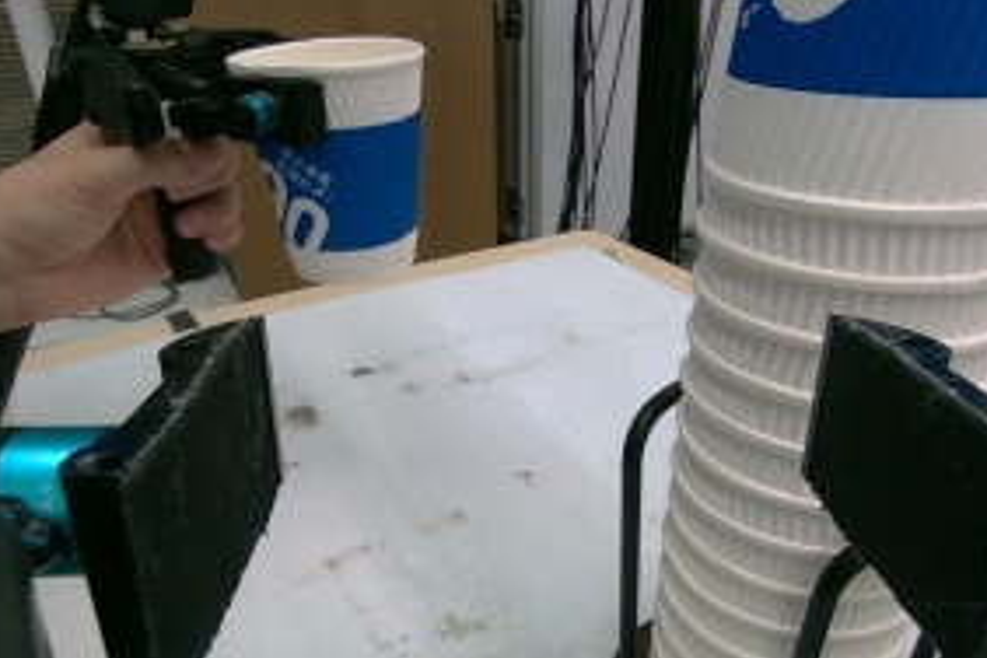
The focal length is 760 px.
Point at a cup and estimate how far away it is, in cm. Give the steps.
Pixel: (341, 183)
Endpoints: (325, 40), (325, 281)
Apparent size = 281 - 40 = 241 px
Real size ≈ 10.3 cm
Depth = focal length × real size / apparent size = 760 × 10.3 / 241 = 32.5 cm
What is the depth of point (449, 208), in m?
2.042
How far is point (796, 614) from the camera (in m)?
0.205
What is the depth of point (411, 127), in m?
0.313
